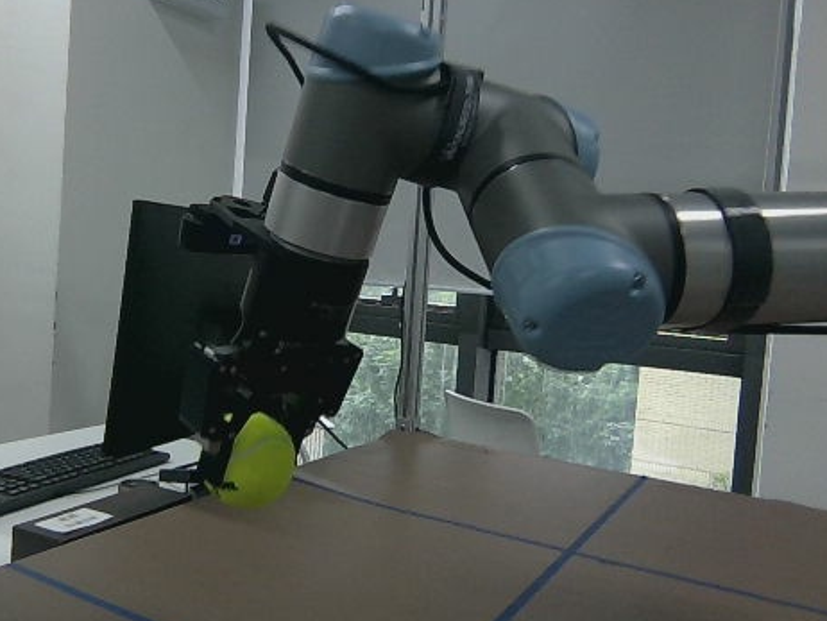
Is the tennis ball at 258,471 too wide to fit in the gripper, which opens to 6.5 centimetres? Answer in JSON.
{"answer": false}
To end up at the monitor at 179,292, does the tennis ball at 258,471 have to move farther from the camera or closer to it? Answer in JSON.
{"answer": "farther"}
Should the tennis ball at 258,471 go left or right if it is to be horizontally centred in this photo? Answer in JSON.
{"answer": "right"}
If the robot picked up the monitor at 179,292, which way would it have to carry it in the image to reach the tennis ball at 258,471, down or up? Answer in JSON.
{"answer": "down"}
